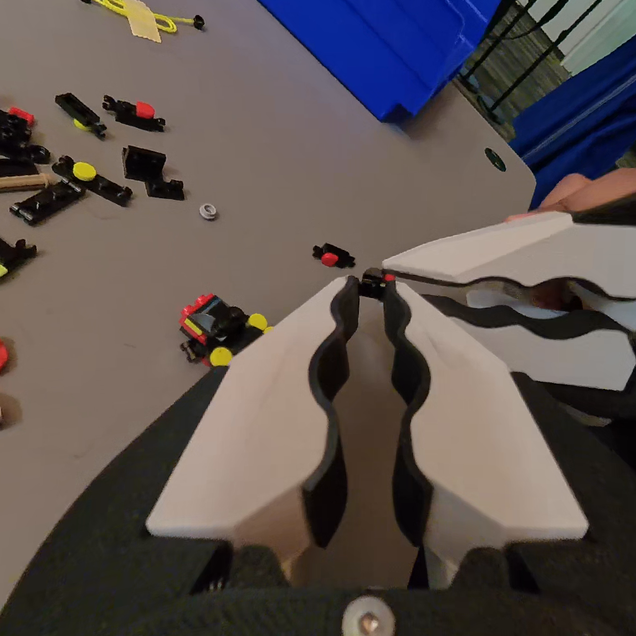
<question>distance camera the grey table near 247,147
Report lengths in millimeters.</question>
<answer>Approx. 276 mm</answer>
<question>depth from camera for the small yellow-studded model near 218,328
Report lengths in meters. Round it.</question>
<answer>Approx. 0.18 m</answer>
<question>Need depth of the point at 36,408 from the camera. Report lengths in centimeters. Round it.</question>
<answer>Approx. 16 cm</answer>
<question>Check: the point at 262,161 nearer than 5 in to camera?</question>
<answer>No</answer>
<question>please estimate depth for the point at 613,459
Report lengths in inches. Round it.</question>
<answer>Approx. 3 in</answer>
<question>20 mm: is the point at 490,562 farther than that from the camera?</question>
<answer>Yes</answer>
